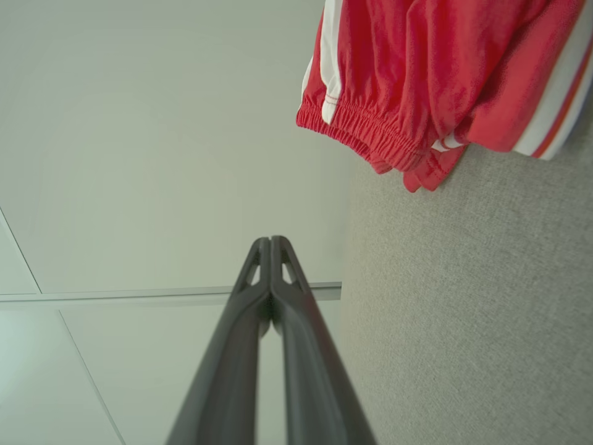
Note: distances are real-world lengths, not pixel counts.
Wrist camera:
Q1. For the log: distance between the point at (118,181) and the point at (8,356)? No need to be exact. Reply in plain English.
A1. The point at (118,181) and the point at (8,356) are 523mm apart.

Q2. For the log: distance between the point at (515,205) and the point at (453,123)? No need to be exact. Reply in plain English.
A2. The point at (515,205) and the point at (453,123) are 47mm apart.

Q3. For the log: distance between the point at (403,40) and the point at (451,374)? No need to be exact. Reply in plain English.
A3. The point at (403,40) and the point at (451,374) are 191mm apart.

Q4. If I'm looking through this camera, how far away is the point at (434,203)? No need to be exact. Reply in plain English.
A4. The point at (434,203) sits 197mm from the camera.

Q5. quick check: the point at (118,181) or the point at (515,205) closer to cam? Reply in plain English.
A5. Of the point at (118,181) and the point at (515,205), the lower depth value goes to the point at (515,205).

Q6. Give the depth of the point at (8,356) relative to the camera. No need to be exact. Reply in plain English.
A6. The depth at the point at (8,356) is 597mm.

